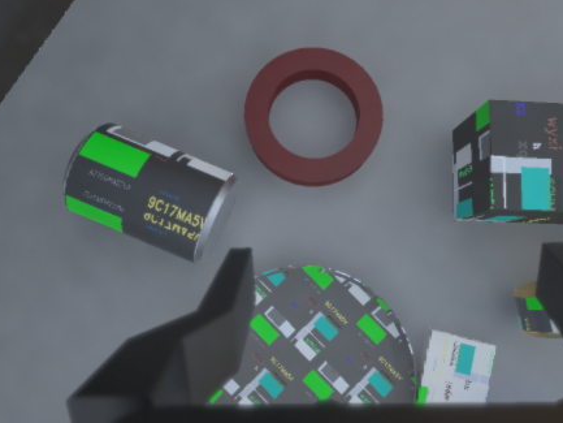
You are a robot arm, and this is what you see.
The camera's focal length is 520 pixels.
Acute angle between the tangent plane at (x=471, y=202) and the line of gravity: 0°
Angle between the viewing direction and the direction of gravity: 6°
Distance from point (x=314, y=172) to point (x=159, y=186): 0.123 m
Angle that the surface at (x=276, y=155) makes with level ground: 0°
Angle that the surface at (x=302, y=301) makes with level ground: 0°
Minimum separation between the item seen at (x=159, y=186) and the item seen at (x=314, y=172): 0.026 m
